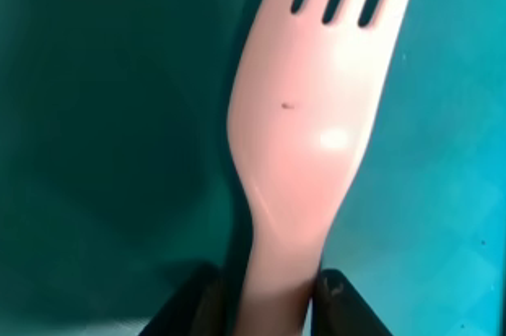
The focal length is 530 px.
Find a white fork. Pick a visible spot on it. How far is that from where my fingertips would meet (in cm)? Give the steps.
Where the fingertips would meet: pixel (264, 291), depth ~ 9.5 cm
White fork: pixel (313, 62), depth ~ 8.1 cm
Forward = object depth - fingertip depth = 8.1 - 9.5 = -1.4 cm
Right of the fingertips ~ 0.8 cm
Down from the fingertips ~ -4.0 cm
Straight-line distance = sqrt(forward**2 + right**2 + down**2) = sqrt((-1.4)**2 + 0.8**2 + (-4.0)**2) = 4.3 cm
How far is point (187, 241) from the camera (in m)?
0.09
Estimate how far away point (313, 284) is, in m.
0.09
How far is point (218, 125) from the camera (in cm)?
8.8
